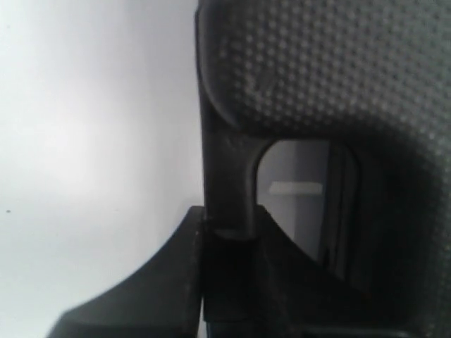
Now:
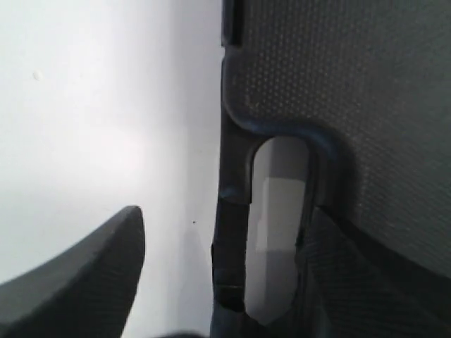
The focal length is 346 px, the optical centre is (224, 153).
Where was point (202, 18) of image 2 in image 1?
out of view
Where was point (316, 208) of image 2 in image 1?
on the gripper
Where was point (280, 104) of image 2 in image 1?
moved
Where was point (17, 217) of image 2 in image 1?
out of view
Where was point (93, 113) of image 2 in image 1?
out of view
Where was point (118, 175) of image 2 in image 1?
out of view
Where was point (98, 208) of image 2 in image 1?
out of view
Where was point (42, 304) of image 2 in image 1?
on the gripper
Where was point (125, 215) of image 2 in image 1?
on the gripper
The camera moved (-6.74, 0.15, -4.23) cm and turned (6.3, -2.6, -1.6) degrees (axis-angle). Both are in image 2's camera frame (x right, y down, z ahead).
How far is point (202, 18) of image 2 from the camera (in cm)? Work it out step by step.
Same point in image 1: out of view, so can't triangulate
Depth by eye ≈ 17.2 cm
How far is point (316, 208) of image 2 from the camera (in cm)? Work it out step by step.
Same point in image 1: it moves with the camera, so can't triangulate
Depth by eye ≈ 11.7 cm
